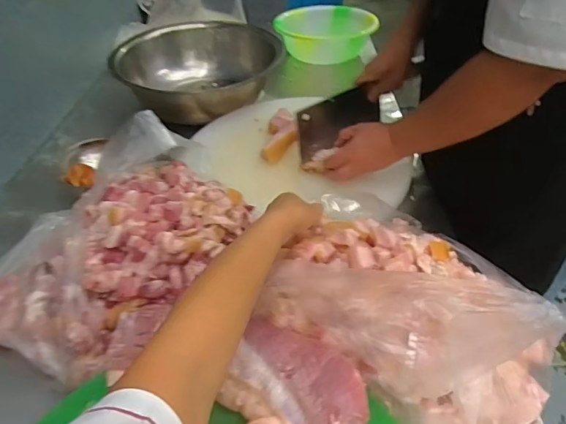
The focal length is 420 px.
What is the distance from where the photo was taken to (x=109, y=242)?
51.9 cm

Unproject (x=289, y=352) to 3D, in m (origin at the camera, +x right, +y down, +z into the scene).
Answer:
(0.006, 0.145, 0.435)

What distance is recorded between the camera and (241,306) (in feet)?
1.14

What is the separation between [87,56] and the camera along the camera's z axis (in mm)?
1116

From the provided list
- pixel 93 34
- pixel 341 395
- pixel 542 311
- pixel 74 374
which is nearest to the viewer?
pixel 542 311

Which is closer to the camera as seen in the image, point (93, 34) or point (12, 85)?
point (12, 85)

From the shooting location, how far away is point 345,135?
69.9cm

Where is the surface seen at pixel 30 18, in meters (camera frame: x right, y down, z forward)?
(-0.547, -0.419, 0.916)

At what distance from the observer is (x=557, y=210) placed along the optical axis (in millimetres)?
647

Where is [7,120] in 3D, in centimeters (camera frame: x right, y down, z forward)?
(-52.8, -17.6, 81.2)

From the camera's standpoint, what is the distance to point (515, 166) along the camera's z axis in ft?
2.25

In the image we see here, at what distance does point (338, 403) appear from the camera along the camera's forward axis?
1.271ft

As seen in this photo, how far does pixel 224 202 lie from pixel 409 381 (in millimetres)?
323

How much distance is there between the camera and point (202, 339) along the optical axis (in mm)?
286

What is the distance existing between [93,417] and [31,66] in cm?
89.9

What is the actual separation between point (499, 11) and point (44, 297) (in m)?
0.63

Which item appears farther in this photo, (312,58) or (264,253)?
(312,58)

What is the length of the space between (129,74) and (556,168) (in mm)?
894

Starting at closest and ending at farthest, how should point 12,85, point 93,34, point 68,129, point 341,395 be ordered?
point 341,395, point 12,85, point 68,129, point 93,34

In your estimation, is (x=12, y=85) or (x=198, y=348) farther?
(x=12, y=85)

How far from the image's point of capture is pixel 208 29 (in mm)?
1074

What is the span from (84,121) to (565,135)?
1.03m

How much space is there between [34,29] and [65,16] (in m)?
0.14
